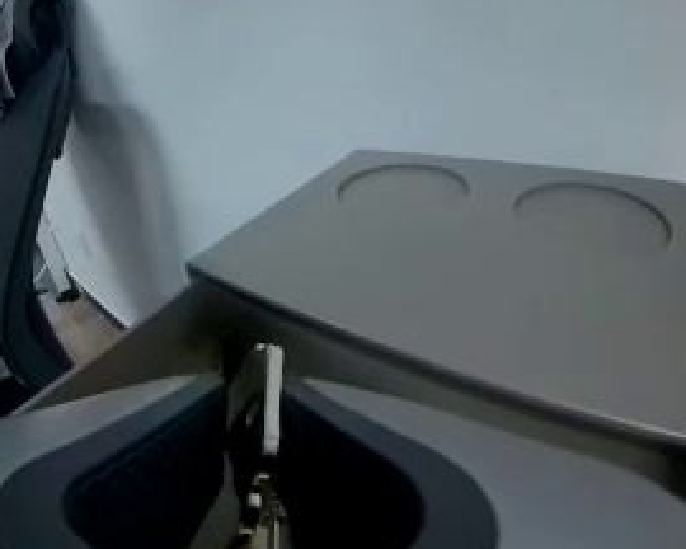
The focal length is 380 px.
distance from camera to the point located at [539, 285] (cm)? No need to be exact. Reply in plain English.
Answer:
Maybe 16 cm.
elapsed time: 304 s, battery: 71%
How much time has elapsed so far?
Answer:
304 s
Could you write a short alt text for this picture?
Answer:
A gripper's view of a grey surface with two circular recesses in front of a pale wall.
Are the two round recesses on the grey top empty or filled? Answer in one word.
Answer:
Empty
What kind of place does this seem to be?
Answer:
Indoors, by a plain pale wall
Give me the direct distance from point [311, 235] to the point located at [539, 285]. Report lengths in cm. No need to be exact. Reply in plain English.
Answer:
That's roughly 12 cm.
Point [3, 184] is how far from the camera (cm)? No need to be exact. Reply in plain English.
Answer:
Estimated at 46 cm.
